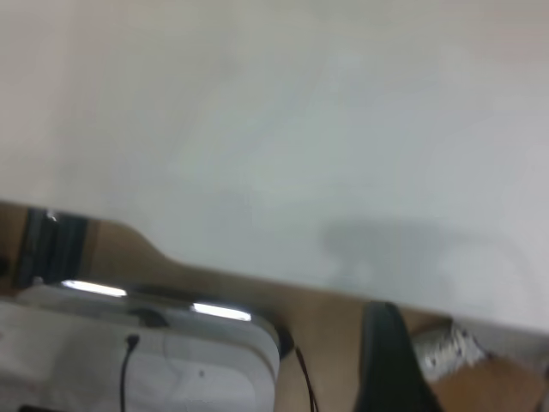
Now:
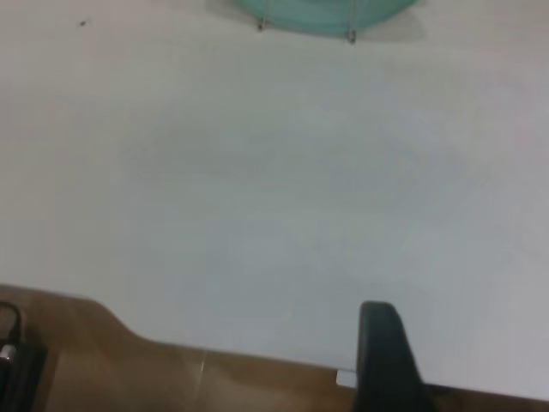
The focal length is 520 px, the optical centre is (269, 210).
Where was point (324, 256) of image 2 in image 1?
[345, 196]
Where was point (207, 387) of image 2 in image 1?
hidden
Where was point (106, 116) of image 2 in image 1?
[133, 43]
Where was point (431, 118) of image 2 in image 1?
[469, 51]
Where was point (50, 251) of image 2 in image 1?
[88, 181]
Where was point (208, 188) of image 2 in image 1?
[235, 124]
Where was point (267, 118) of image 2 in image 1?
[296, 49]
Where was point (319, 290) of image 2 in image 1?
[337, 229]
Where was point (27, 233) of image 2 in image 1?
[65, 163]
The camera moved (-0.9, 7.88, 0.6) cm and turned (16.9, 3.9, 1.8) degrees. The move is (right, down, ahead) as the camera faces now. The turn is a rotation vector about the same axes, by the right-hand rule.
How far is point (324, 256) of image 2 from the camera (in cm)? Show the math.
Same point in image 1: (345, 196)
Lens distortion: small
Corrected for the turn = (345, 196) rotated by (-16.9, -3.9, -1.8) degrees = (313, 350)
Disparity in y = 350 - 256 = 94 px
Pixels from centre = 350 - 210 = 140 px
Depth = (focal length · move down - pixels from centre · move ahead) / disparity = (520 · 7.88 - 140 · 0.6) / 94 = (4097.6 - 84) / 94 = 4013.6 / 94 = 42.7 cm
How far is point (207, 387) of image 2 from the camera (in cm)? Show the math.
Same point in image 1: hidden, so can't triangulate
Depth ≈ 99.0 cm
